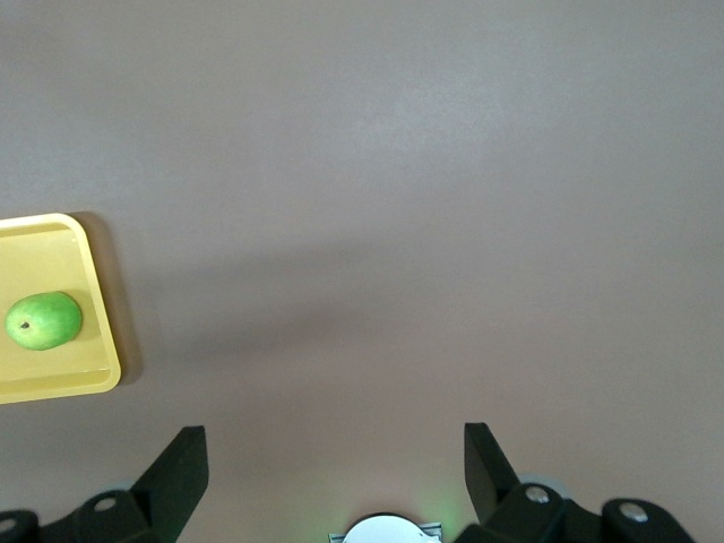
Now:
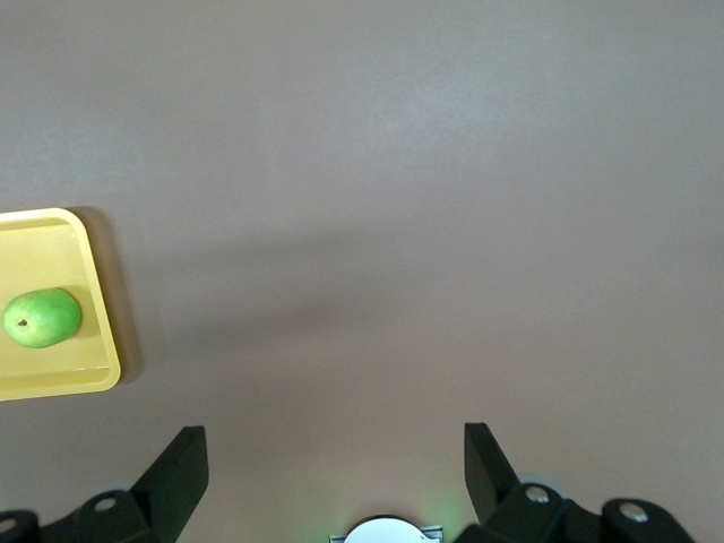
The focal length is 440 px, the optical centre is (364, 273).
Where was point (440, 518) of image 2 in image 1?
[439, 516]
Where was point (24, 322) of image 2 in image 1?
[26, 325]
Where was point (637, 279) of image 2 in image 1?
[626, 273]
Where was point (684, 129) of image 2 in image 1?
[667, 125]
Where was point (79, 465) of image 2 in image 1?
[81, 468]
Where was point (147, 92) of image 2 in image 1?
[144, 99]
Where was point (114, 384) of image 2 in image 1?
[114, 385]
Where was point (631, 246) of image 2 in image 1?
[620, 240]
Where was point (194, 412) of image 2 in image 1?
[193, 415]
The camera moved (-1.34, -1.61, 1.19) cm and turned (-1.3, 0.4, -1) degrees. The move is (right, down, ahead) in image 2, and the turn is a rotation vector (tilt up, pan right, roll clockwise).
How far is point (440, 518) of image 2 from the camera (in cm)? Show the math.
In image 1: (439, 516)
Lens distortion: small
Without the rotation = (439, 516) rotated by (1.3, -0.4, 1) degrees = (431, 504)
Disparity in y = 504 − 518 = -14 px
Pixels from centre = 504 − 273 = 231 px
Depth = (focal length × move down − pixels from centre × move ahead) ÷ disparity = (440 × (-1.61) − 231 × 1.19) ÷ (-14) = (-708.4 − 274.89) ÷ (-14) = -983.29 ÷ (-14) = 70.2 cm
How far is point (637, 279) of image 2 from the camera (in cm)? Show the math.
In image 1: (626, 273)
Lens distortion: small
Without the rotation = (626, 273) rotated by (1.3, -0.4, 1) degrees = (622, 268)
Disparity in x = 622 − 637 = -15 px
Pixels from centre = 622 − 364 = 258 px
Depth = (focal length × move right − pixels from centre × move ahead) ÷ disparity = (440 × (-1.34) − 258 × 1.19) ÷ (-15) = (-589.6 − 307.02) ÷ (-15) = -896.62 ÷ (-15) = 59.8 cm
